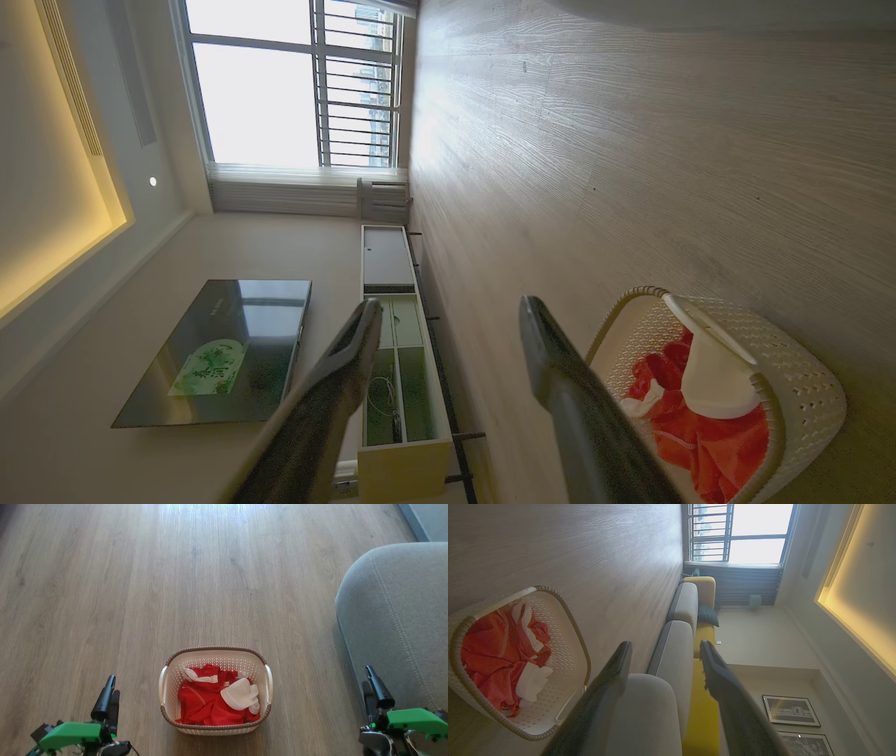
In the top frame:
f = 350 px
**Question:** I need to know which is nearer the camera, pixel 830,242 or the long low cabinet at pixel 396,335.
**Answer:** Pixel 830,242.

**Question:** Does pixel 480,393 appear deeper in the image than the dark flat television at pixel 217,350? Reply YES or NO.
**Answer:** NO.

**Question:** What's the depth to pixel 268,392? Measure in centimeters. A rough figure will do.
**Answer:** Approximately 176 cm.

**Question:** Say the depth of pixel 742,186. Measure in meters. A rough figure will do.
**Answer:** Approximately 0.43 m.

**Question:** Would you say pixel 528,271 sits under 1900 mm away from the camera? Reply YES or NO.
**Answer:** YES.

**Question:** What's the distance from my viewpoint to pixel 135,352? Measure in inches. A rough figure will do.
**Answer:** Approximately 80 in.

